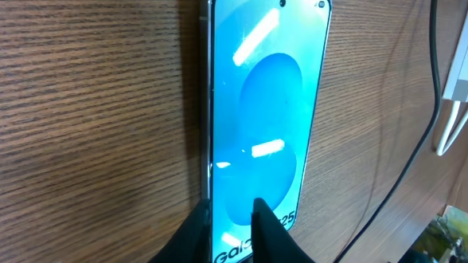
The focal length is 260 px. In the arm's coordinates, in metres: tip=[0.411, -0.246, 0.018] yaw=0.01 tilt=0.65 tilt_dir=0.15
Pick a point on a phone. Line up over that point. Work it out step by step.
Phone: pixel (263, 21)
Going straight down, the gripper lands at: (201, 183)
Offset right in the picture ≈ 0.028 m
Offset up in the picture ≈ 0.066 m
Picture right, in the arm's axes = (cos(yaw), sin(yaw)) = (cos(0.01), sin(0.01)) = (1.000, 0.010)
Picture up, in the arm's axes = (-sin(yaw), cos(yaw)) = (-0.010, 1.000)
Move = offset right * picture right + offset up * picture up = 0.028 * (1.000, 0.010) + 0.066 * (-0.010, 1.000) = (0.027, 0.066) m
Goal = tip + move = (0.411, -0.246) + (0.027, 0.066) = (0.438, -0.180) m
Length of the move = sqrt(0.027^2 + 0.066^2) = 0.071 m
Already lined up (within 0.02 m)? 0.071 >= 0.02, so no
